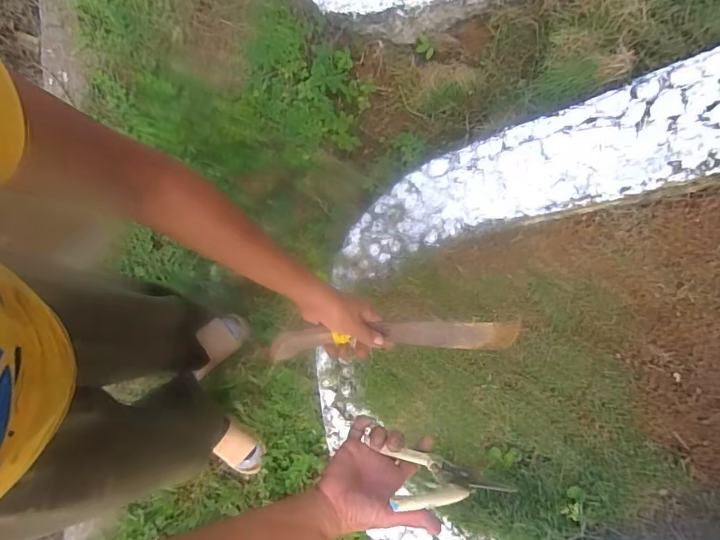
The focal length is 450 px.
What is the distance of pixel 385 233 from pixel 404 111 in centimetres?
35.0

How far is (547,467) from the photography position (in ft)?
2.36

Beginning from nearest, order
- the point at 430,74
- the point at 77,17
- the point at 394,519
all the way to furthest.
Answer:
the point at 394,519, the point at 430,74, the point at 77,17

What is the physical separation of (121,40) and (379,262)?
1.31 meters

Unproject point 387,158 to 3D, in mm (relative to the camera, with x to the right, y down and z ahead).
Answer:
(62, -260, 1054)

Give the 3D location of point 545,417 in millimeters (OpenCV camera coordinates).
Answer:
(304, 241, 749)

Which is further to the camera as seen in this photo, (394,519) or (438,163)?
(438,163)

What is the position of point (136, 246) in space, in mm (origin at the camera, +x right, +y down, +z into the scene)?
(-668, -69, 1335)

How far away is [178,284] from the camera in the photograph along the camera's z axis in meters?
1.24

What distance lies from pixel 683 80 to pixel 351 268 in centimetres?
59.4

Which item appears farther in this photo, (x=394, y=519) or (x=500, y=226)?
(x=500, y=226)

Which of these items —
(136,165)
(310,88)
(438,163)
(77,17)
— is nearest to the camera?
(136,165)

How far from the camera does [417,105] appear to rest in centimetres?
101.3

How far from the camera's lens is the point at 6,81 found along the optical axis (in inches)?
9.53

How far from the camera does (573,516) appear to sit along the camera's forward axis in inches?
25.48

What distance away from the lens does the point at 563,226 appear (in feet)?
2.42

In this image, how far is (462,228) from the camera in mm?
790

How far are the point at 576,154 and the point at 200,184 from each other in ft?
1.83

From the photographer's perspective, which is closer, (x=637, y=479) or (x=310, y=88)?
(x=637, y=479)

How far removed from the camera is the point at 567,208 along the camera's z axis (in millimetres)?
696

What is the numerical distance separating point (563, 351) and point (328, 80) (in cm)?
87.4

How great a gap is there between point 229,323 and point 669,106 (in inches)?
40.67

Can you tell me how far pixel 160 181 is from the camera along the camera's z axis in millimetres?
371
